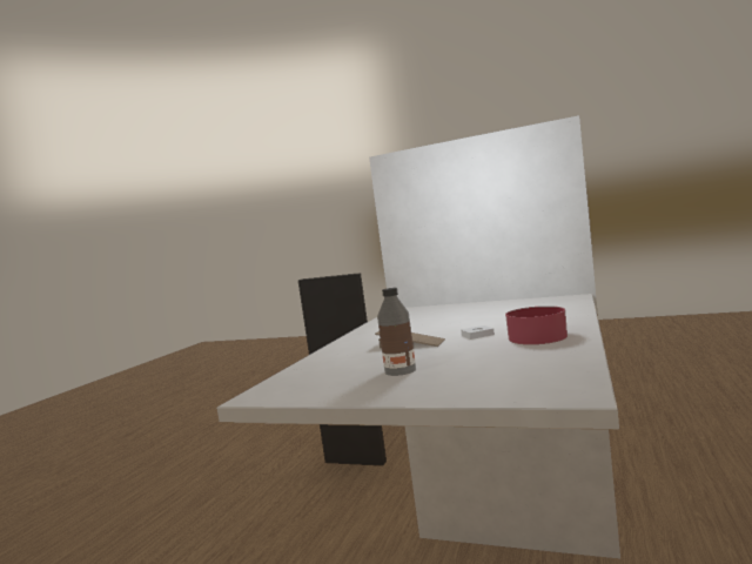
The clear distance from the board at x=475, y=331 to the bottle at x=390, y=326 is 222 mm.
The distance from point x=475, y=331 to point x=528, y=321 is 156 mm.
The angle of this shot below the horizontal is 5°.
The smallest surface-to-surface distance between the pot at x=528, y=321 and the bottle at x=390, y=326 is 238 mm.
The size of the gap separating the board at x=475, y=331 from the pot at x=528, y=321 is 48 mm.
